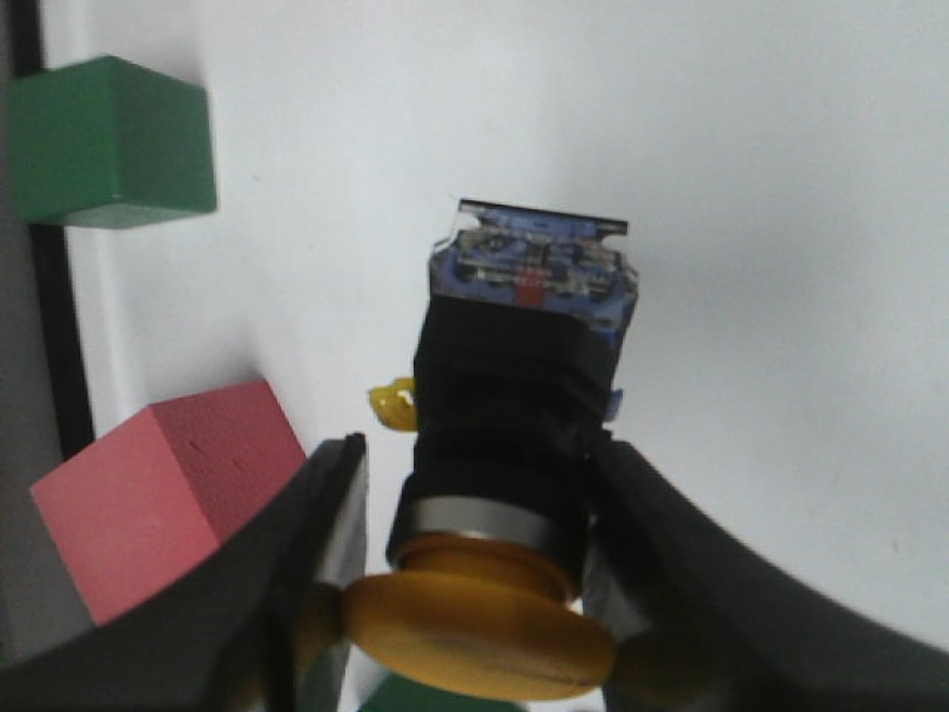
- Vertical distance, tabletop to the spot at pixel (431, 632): 16 centimetres.
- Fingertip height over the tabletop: 12 centimetres.
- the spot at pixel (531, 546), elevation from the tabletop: 14 centimetres.
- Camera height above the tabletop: 23 centimetres.
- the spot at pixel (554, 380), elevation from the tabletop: 13 centimetres.
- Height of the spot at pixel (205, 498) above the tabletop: 5 centimetres.
